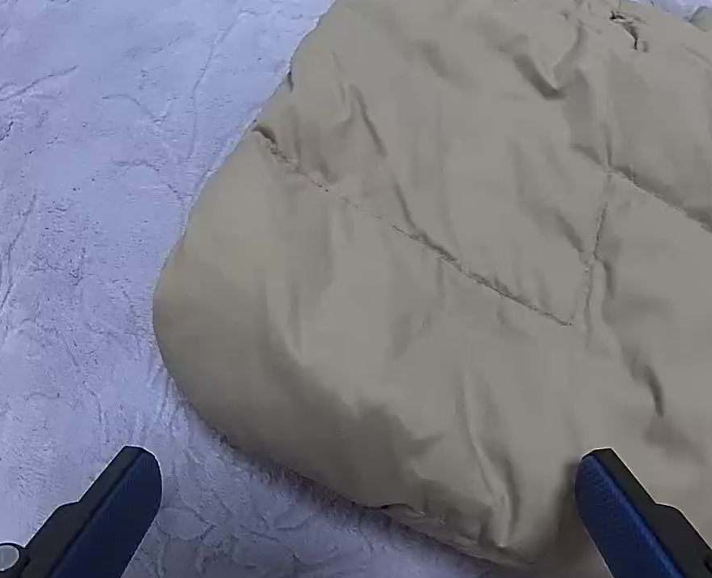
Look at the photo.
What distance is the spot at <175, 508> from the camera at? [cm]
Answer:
13.4 centimeters or so.
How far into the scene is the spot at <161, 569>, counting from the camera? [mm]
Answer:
126 millimeters from the camera.
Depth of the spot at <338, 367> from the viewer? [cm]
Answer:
I'd say 11.7 centimeters.
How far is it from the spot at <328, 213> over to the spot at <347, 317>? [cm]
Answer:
2.9 centimeters
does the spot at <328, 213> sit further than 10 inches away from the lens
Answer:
no
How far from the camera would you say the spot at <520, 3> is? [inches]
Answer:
Roughly 6.6 inches from the viewpoint.
